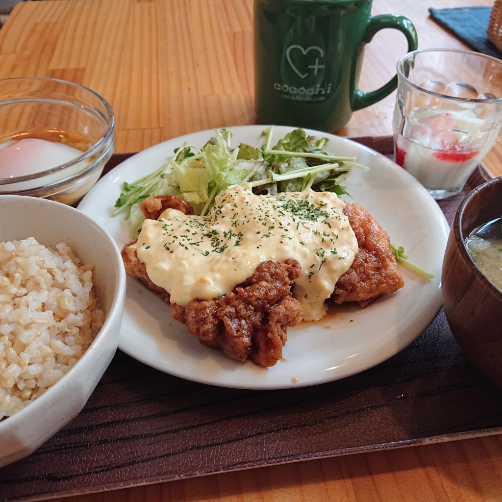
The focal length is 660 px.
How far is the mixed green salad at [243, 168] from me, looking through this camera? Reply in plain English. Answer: I'd say 0.504 meters.
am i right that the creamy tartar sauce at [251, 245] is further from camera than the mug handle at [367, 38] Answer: no
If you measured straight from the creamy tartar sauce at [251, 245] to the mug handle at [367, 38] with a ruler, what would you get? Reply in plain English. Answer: About 0.219 meters, straight-line.
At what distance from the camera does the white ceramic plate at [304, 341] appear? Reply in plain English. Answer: Close to 0.382 meters.
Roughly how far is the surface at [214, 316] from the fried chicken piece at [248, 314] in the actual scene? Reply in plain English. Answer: About 0.020 meters.
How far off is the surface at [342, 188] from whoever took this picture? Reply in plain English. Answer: Around 0.480 meters.
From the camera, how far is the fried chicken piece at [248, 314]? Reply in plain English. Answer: 0.373 meters, roughly.
